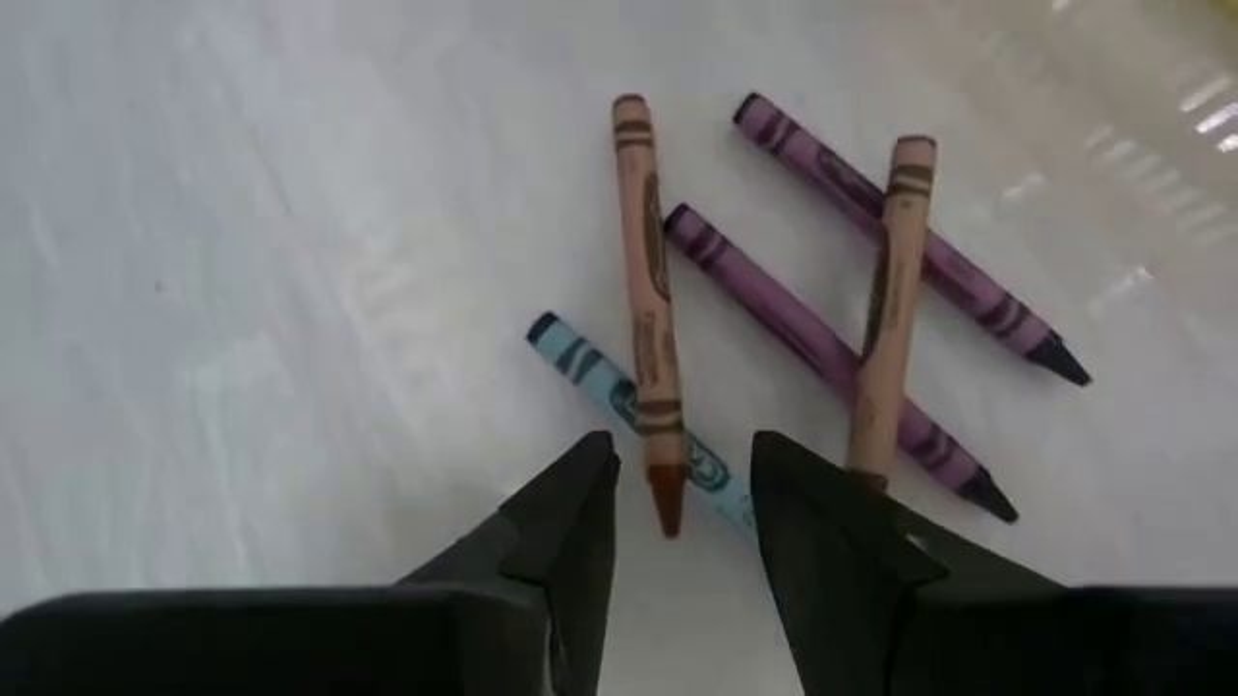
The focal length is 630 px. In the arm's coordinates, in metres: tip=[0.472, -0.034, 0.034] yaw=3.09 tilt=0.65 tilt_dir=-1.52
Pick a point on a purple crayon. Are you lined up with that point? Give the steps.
Purple crayon: pixel (770, 128)
Going straight down, the gripper lands at: (682, 464)
Offset right in the picture: about 0.022 m
Offset up in the picture: about 0.075 m
Picture right, in the arm's axes = (cos(yaw), sin(yaw)) = (cos(3.09), sin(3.09)) = (-0.999, 0.052)
Picture up, in the arm's axes = (-sin(yaw), cos(yaw)) = (-0.052, -0.999)
Move = offset right * picture right + offset up * picture up = 0.022 * (-0.999, 0.052) + 0.075 * (-0.052, -0.999) = (-0.026, -0.074) m
Target = tip + move = (0.472, -0.034) + (-0.026, -0.074) = (0.446, -0.108) m
Distance to move = sqrt((-0.026)^2 + (-0.074)^2) = 0.078 m
Lined up (within 0.02 m)? 0.078 >= 0.02, so no
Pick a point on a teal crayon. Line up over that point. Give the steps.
Teal crayon: pixel (552, 337)
Going straight down, the gripper lands at: (682, 464)
Offset right in the picture: about -0.025 m
Offset up in the picture: about 0.028 m
Picture right, in the arm's axes = (cos(yaw), sin(yaw)) = (cos(3.09), sin(3.09)) = (-0.999, 0.052)
Picture up, in the arm's axes = (-sin(yaw), cos(yaw)) = (-0.052, -0.999)
Move = offset right * picture right + offset up * picture up = -0.025 * (-0.999, 0.052) + 0.028 * (-0.052, -0.999) = (0.024, -0.029) m
Target = tip + move = (0.472, -0.034) + (0.024, -0.029) = (0.496, -0.063) m
Distance to move = sqrt(0.024^2 + (-0.029)^2) = 0.038 m
Lined up before moving (within 0.02 m)? 0.038 >= 0.02, so no
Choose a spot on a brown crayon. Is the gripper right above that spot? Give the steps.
Brown crayon: pixel (913, 161)
Going straight down, the gripper lands at: (682, 464)
Offset right in the picture: about 0.050 m
Offset up in the picture: about 0.062 m
Picture right, in the arm's axes = (cos(yaw), sin(yaw)) = (cos(3.09), sin(3.09)) = (-0.999, 0.052)
Picture up, in the arm's axes = (-sin(yaw), cos(yaw)) = (-0.052, -0.999)
Move = offset right * picture right + offset up * picture up = 0.050 * (-0.999, 0.052) + 0.062 * (-0.052, -0.999) = (-0.053, -0.059) m
Target = tip + move = (0.472, -0.034) + (-0.053, -0.059) = (0.419, -0.093) m
Distance to move = sqrt((-0.053)^2 + (-0.059)^2) = 0.079 m
Lined up (within 0.02 m)? 0.079 >= 0.02, so no
